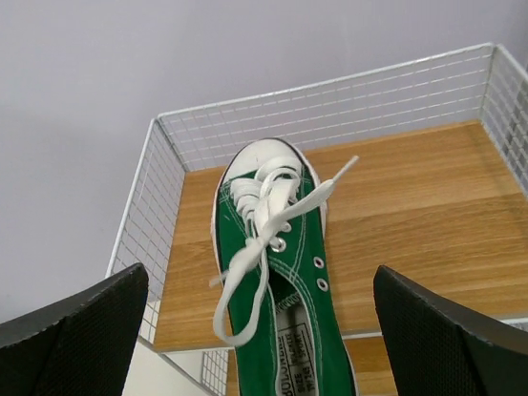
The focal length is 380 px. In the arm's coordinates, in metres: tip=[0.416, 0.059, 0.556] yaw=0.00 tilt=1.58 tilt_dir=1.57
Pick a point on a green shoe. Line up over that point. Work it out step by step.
Green shoe: at (297, 377)
Going straight down, the gripper lands at: (292, 339)
Offset right in the image: about 0.001 m
Offset up in the image: about -0.019 m
Image right, in the arm's axes = (cos(yaw), sin(yaw)) = (cos(0.00), sin(0.00)) = (1.000, 0.000)
Image up, in the arm's axes = (-sin(yaw), cos(yaw)) = (0.000, 1.000)
Move = offset right * image right + offset up * image up = 0.001 * (1.000, 0.000) + (-0.019) * (0.000, 1.000) = (0.001, -0.019) m
New position = tip + move = (0.416, 0.059) + (0.001, -0.019) = (0.417, 0.040) m
Distance to move = sqrt(0.001^2 + (-0.019)^2) = 0.019 m
Already lined up (within 0.02 m)? 0.019 < 0.02, so yes
